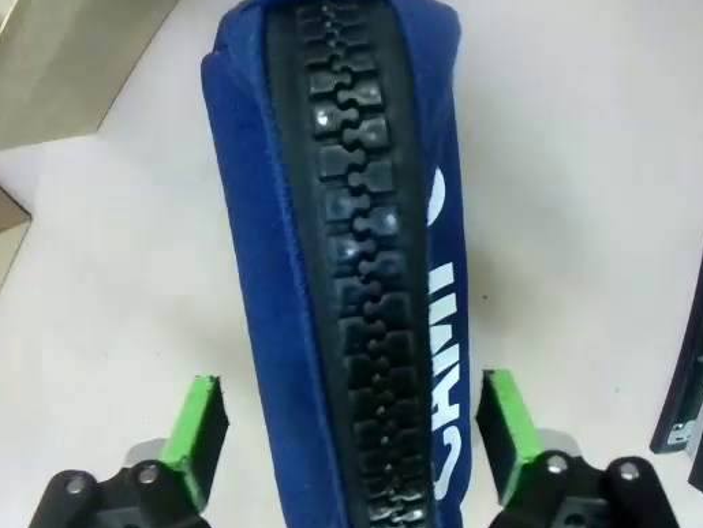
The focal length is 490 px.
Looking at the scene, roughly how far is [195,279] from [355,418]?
0.110 m

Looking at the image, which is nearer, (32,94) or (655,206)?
(32,94)

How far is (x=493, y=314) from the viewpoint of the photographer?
0.636 ft

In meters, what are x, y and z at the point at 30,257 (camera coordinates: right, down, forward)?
(-0.142, -0.003, 0.185)

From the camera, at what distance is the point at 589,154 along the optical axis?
17.4 cm

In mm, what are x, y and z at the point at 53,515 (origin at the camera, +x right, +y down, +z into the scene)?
(-60, 51, 77)

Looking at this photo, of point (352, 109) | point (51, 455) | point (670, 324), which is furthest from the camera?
point (51, 455)

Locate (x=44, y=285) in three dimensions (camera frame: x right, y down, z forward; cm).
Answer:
(-13.7, 1.0, 19.0)

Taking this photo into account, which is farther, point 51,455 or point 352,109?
point 51,455

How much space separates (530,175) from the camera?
6.95 inches

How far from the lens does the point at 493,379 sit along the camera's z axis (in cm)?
13.5

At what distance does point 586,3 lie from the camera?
156 millimetres

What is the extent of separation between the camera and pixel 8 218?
0.166 metres

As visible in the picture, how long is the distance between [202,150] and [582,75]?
14.7 cm

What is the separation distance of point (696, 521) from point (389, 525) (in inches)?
11.30

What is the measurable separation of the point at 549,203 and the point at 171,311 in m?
0.158

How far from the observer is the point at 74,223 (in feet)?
0.593

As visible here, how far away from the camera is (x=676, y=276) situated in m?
0.189

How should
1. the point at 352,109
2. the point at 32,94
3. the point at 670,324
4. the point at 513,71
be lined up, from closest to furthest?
the point at 352,109
the point at 32,94
the point at 513,71
the point at 670,324

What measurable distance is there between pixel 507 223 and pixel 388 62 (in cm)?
10.8

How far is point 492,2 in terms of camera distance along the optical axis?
0.157 meters

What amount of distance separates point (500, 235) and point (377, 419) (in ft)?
0.347

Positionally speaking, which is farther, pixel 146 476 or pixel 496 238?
pixel 496 238
